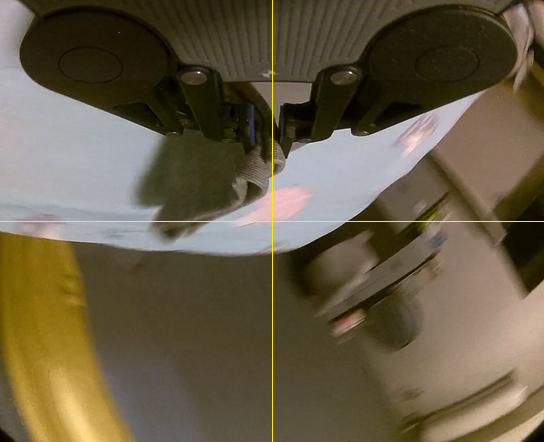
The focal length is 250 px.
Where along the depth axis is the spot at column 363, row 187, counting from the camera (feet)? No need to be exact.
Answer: The distance from the camera to the spot at column 363, row 187 is 2 feet.
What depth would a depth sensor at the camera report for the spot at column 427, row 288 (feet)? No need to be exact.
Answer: The estimated depth of the spot at column 427, row 288 from the camera is 5 feet.
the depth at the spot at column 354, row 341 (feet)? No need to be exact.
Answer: The camera is separated from the spot at column 354, row 341 by 5 feet.
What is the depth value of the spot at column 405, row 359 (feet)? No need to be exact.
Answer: The distance between the lens and the spot at column 405, row 359 is 5 feet.
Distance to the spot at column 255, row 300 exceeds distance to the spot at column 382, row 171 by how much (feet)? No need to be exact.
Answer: In this image, the spot at column 255, row 300 is behind the spot at column 382, row 171 by roughly 2 feet.
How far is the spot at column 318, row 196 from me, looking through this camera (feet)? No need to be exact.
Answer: The photo places the spot at column 318, row 196 at a depth of 2 feet.
